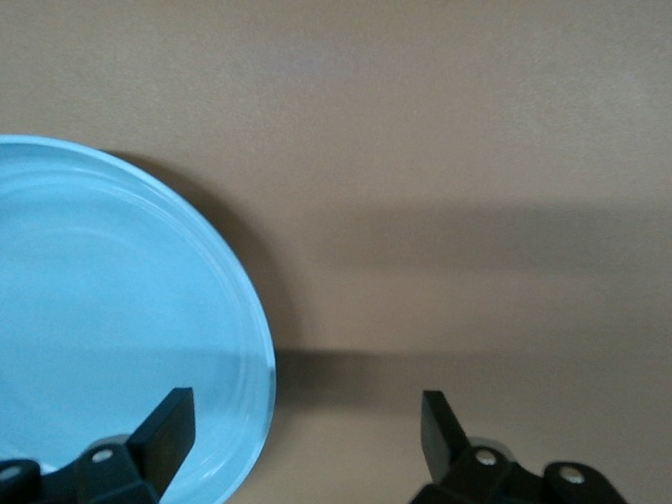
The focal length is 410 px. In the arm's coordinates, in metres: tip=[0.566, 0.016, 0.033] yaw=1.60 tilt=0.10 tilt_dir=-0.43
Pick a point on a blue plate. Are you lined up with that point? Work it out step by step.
Blue plate: pixel (129, 303)
Spot straight below the gripper: (319, 359)
Offset right in the image ≈ -0.091 m
Offset up in the image ≈ 0.030 m
Image right, in the arm's axes = (cos(yaw), sin(yaw)) = (cos(1.60), sin(1.60)) = (-0.029, 1.000)
Image up, in the arm's axes = (-sin(yaw), cos(yaw)) = (-1.000, -0.029)
Move = offset right × image right + offset up × image up = -0.091 × (-0.029, 1.000) + 0.030 × (-1.000, -0.029) = (-0.027, -0.092) m
New position = tip + move = (0.566, 0.016) + (-0.027, -0.092) = (0.539, -0.076) m
Length of the move = √((-0.027)² + (-0.092)²) = 0.096 m
Lined up (within 0.02 m)? 0.096 ≥ 0.02, so no
